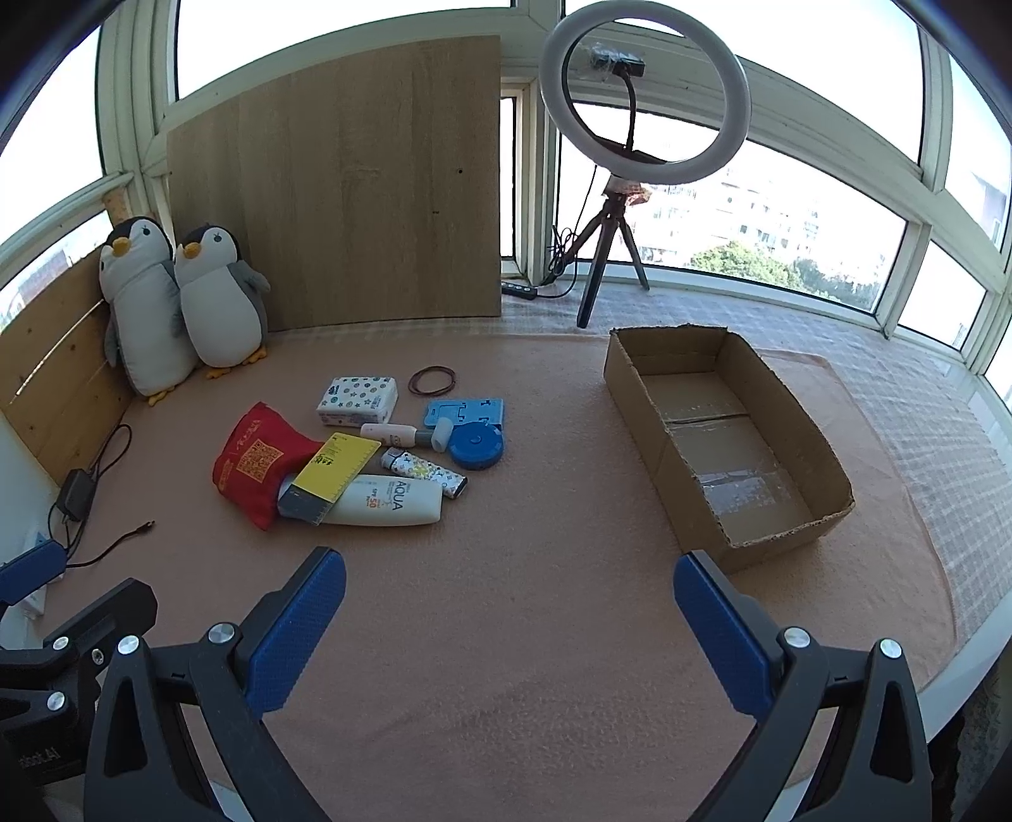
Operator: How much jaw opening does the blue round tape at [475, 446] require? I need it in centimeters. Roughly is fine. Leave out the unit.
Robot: 5
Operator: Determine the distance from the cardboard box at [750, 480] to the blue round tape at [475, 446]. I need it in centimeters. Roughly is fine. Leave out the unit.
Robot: 27
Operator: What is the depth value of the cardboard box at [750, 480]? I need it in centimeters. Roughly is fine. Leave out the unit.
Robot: 32
